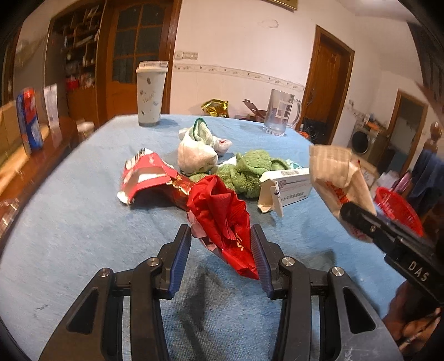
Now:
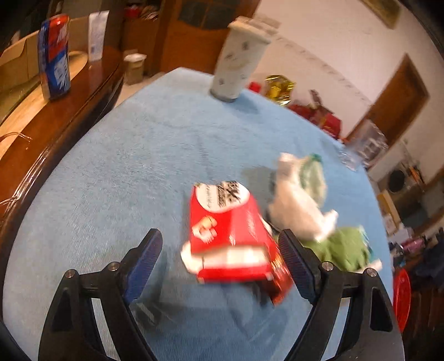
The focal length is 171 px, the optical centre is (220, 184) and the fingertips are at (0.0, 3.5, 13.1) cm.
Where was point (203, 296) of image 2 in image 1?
[134, 217]
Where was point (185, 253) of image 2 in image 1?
[121, 195]
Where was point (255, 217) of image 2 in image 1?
[154, 158]
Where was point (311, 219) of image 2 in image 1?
[201, 151]
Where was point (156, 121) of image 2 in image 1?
[102, 148]
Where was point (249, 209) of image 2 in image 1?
[151, 155]
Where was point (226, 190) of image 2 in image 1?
[138, 154]
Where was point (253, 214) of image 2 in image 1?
[153, 156]
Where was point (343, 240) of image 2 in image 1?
[241, 156]
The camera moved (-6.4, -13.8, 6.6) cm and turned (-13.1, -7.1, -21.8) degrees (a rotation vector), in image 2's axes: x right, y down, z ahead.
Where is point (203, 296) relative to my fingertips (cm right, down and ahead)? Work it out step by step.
In image 1: (134, 217)
Lens distortion: too large to triangulate
Depth ~ 12.8 cm
Right of the camera ~ -1.6 cm
Down from the camera ~ 9.9 cm
Offset = (right, down, depth) - fingertips = (-1.6, 9.9, 12.8) - (0.0, 3.5, 13.1) = (-1.6, 6.4, -0.3) cm
Between the fingers? no
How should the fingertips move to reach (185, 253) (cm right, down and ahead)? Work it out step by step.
In image 1: (121, 195)
Lens distortion: too large to triangulate
Depth ~ 14.1 cm
Right of the camera ~ -3.2 cm
Down from the camera ~ 6.2 cm
Offset = (right, down, depth) - fingertips = (-3.2, 6.2, 14.1) - (0.0, 3.5, 13.1) = (-3.2, 2.7, 1.0) cm
Between the fingers? no
